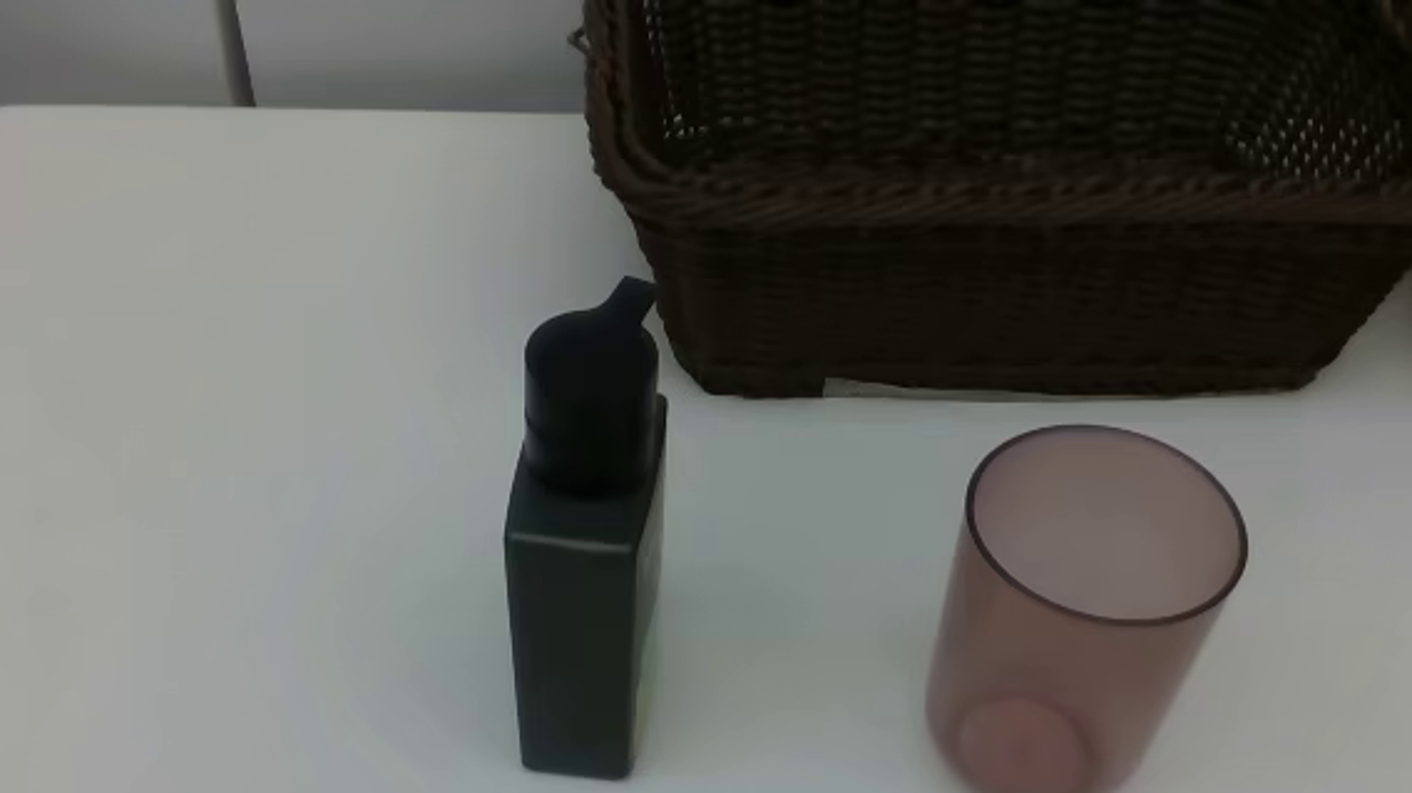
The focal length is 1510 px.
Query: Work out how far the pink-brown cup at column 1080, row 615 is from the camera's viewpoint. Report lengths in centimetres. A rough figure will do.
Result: 36 cm
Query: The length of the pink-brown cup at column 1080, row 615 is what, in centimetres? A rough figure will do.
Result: 11 cm
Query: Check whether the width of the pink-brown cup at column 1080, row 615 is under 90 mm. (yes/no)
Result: yes
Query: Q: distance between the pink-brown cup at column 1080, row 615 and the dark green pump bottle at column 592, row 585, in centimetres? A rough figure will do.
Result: 12 cm
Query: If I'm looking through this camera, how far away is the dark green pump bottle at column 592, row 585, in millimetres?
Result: 372 mm
